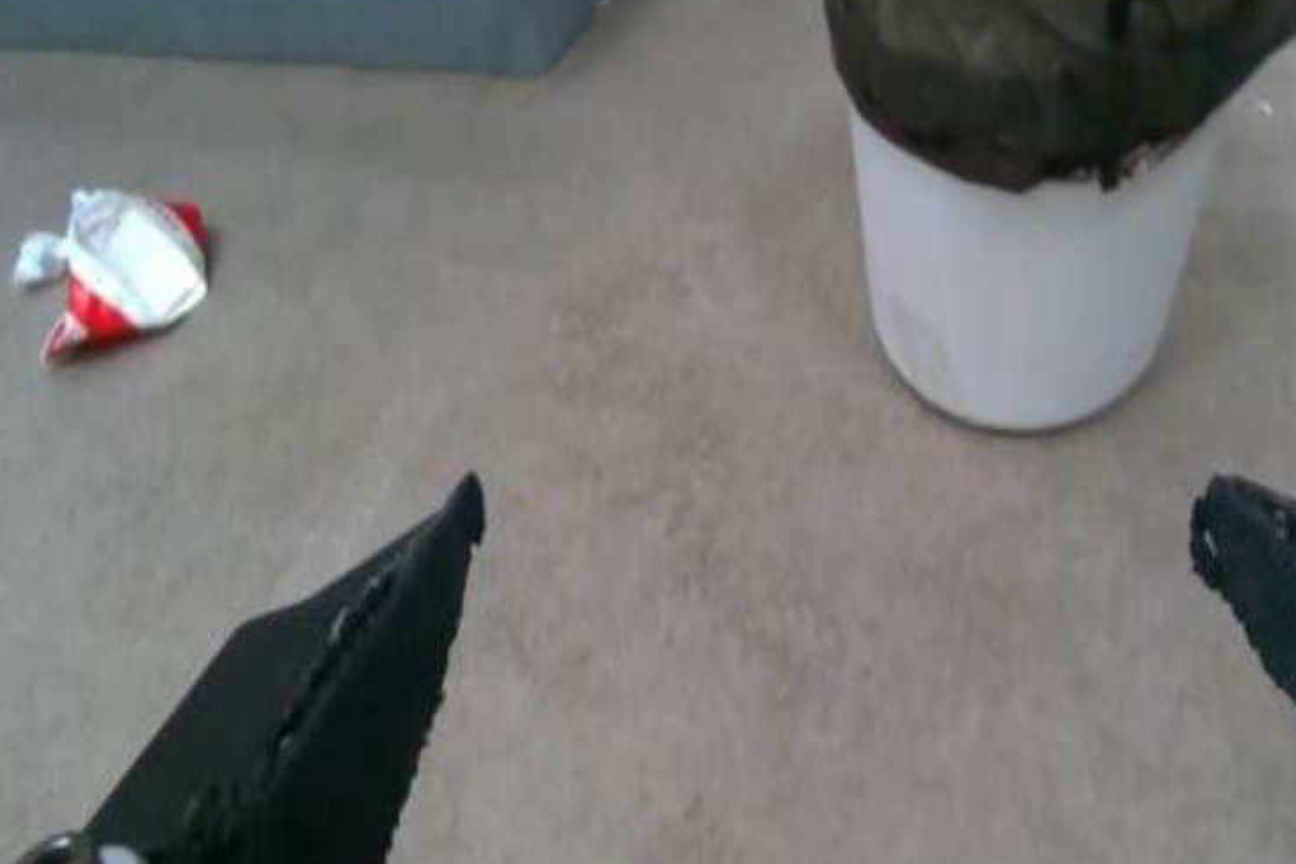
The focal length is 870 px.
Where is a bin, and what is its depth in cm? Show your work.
Location: (1027, 279)
Edges: (865, 271), (1183, 274)
Span in pixels = √((1183 - 865)² + (274 - 271)²) = 318 px
Actual span ≈ 19.6 cm
Distance = focal length × actual span / span in pixels = 870 × 19.6 / 318 = 53.6 cm
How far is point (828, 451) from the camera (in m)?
0.593
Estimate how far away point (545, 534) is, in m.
0.590
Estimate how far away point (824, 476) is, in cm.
58.2
